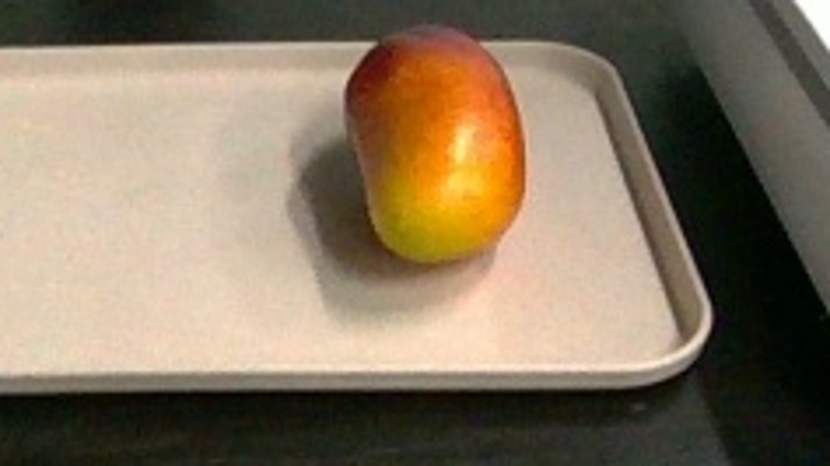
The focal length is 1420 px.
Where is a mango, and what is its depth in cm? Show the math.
Pixel: (432, 113)
Edges: (358, 163), (521, 121)
Size in the image = √((521 - 358)² + (163 - 121)²) = 168 px
Physical size ≈ 5.6 cm
Distance from the camera = focal length × physical size / size in the image = 1420 × 5.6 / 168 = 47.3 cm
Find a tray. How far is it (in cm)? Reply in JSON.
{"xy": [82, 218], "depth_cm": 51.4}
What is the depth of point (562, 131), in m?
0.555
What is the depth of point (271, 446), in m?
0.411
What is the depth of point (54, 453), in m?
0.411
